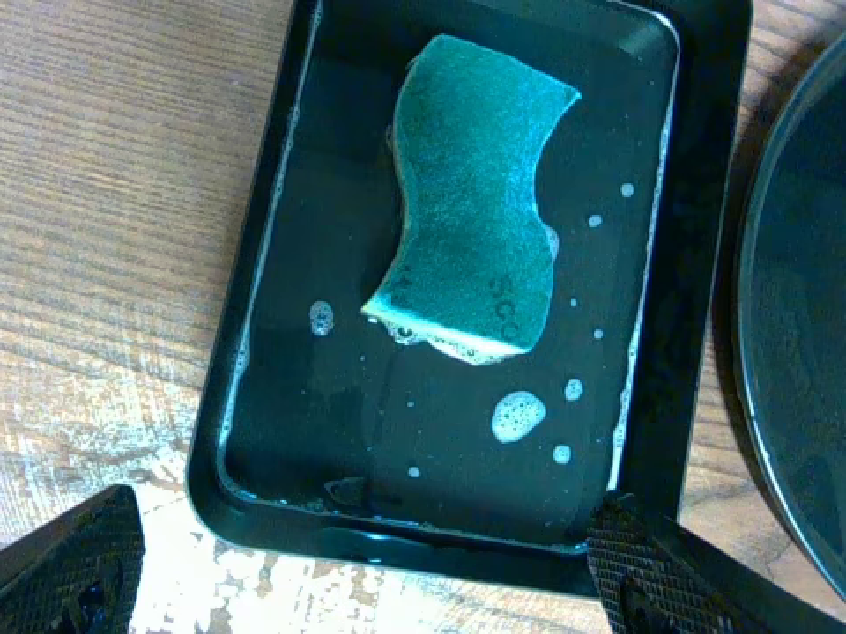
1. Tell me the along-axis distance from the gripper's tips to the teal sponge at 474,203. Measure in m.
~0.149 m
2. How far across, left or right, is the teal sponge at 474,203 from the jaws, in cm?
Right: 4.2 cm
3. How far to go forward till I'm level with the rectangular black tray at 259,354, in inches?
~5.2 in
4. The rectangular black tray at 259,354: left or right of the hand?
Left
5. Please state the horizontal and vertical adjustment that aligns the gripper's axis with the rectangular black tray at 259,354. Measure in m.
Left: 0.043 m, down: 0.043 m
